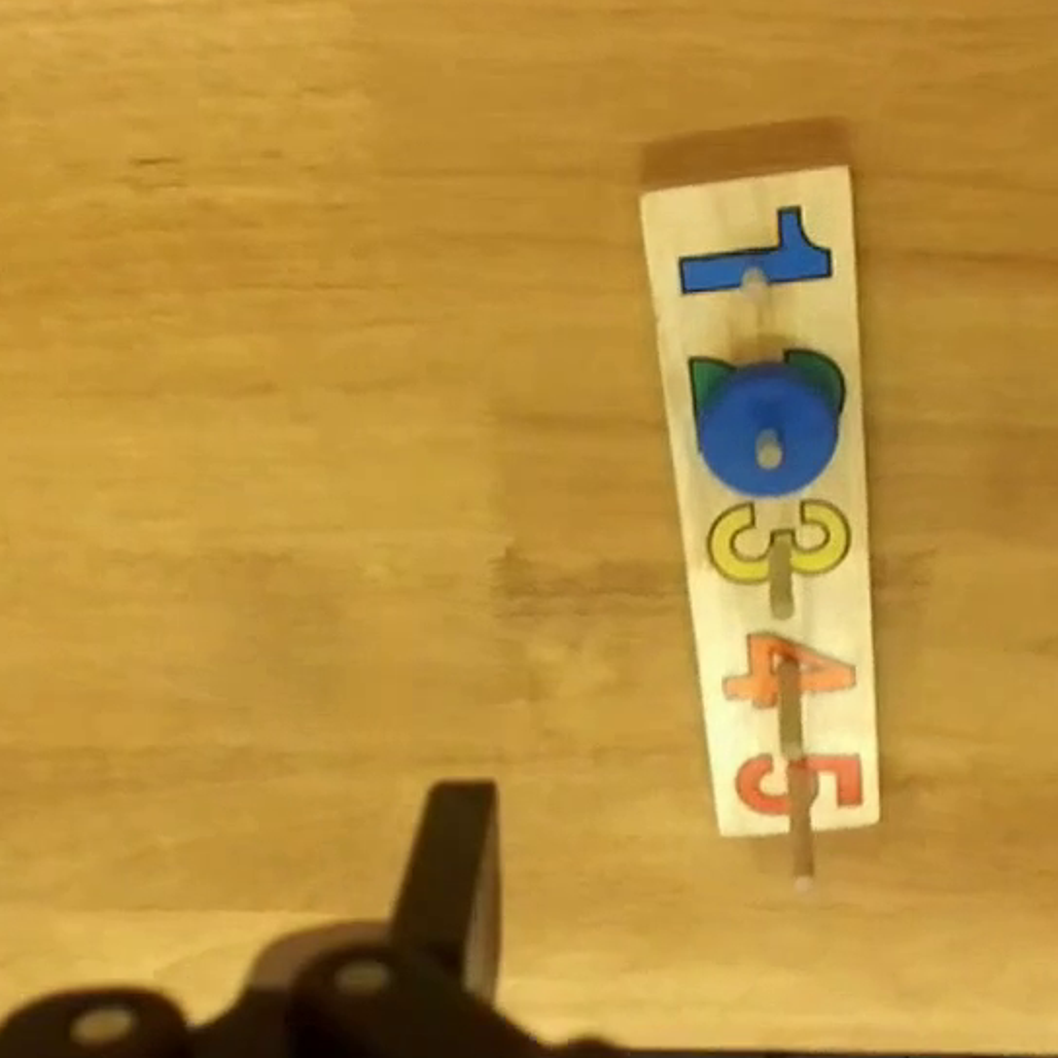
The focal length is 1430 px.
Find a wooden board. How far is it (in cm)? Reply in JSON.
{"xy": [846, 609], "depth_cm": 43.3}
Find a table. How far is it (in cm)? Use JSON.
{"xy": [65, 553], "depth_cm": 44.0}
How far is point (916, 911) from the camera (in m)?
0.51
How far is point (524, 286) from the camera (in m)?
0.39
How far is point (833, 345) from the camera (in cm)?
38.3
